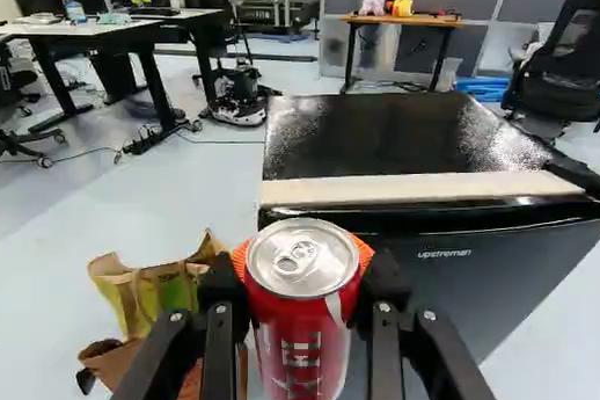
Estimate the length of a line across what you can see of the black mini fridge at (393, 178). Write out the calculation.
True size ≈ 60.1 cm
Endpoints: (270, 103), (561, 280)
Size in the image = sqrt((561 - 270)^2 + (280 - 103)^2) = 341 px
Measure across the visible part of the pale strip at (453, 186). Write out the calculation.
True size ≈ 42.5 cm
Endpoints: (259, 193), (571, 183)
Size in the image = sqrt((571 - 259)^2 + (193 - 183)^2) = 312 px
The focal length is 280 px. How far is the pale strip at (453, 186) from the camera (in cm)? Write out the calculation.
Depth = focal length * true size / size in the image = 280 * 42.5 / 312 = 38.1 cm
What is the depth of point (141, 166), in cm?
187.0
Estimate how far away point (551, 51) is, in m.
1.52
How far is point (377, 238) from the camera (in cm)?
34.6
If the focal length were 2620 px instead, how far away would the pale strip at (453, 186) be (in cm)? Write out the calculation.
Depth = focal length * true size / size in the image = 2620 * 42.5 / 312 = 356.9 cm
